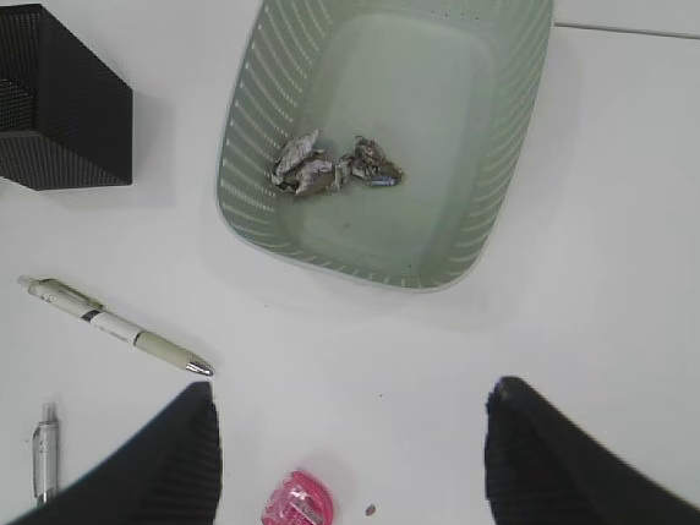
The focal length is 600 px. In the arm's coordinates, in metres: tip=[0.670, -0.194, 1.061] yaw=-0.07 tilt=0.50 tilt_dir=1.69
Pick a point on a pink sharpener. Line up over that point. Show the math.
Pink sharpener: at (299, 510)
Where the gripper would land: (383, 333)
Gap right in the picture: about -0.052 m
Gap up in the picture: about -0.106 m
Picture right, in the arm's axes = (cos(yaw), sin(yaw)) = (cos(-0.07), sin(-0.07)) = (0.998, -0.070)
Picture up, in the arm's axes = (-sin(yaw), cos(yaw)) = (0.070, 0.998)
Move = gap right * picture right + gap up * picture up = -0.052 * (0.998, -0.070) + (-0.106) * (0.070, 0.998) = (-0.059, -0.102) m
New position = tip + move = (0.670, -0.194) + (-0.059, -0.102) = (0.611, -0.296) m
Length of the move = sqrt((-0.059)^2 + (-0.102)^2) = 0.118 m
Lined up before the move (within 0.02 m)? 0.118 >= 0.02, so no
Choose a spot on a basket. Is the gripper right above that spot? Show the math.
Basket: at (435, 80)
Where the gripper would land: (383, 333)
Gap right in the picture: about 0.037 m
Gap up in the picture: about 0.172 m
Picture right, in the arm's axes = (cos(yaw), sin(yaw)) = (cos(-0.07), sin(-0.07)) = (0.998, -0.070)
Picture up, in the arm's axes = (-sin(yaw), cos(yaw)) = (0.070, 0.998)
Move = gap right * picture right + gap up * picture up = 0.037 * (0.998, -0.070) + 0.172 * (0.070, 0.998) = (0.049, 0.169) m
New position = tip + move = (0.670, -0.194) + (0.049, 0.169) = (0.719, -0.025) m
Length of the move = sqrt(0.049^2 + 0.169^2) = 0.176 m
Lined up (within 0.02 m)? 0.176 >= 0.02, so no
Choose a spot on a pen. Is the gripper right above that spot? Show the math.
Pen: at (49, 290)
Where the gripper would land: (383, 333)
Gap right in the picture: about -0.224 m
Gap up in the picture: about 0.030 m
Picture right, in the arm's axes = (cos(yaw), sin(yaw)) = (cos(-0.07), sin(-0.07)) = (0.998, -0.070)
Picture up, in the arm's axes = (-sin(yaw), cos(yaw)) = (0.070, 0.998)
Move = gap right * picture right + gap up * picture up = -0.224 * (0.998, -0.070) + 0.030 * (0.070, 0.998) = (-0.221, 0.046) m
New position = tip + move = (0.670, -0.194) + (-0.221, 0.046) = (0.449, -0.148) m
Length of the move = sqrt((-0.221)^2 + 0.046^2) = 0.226 m
Lined up (within 0.02 m)? 0.226 >= 0.02, so no
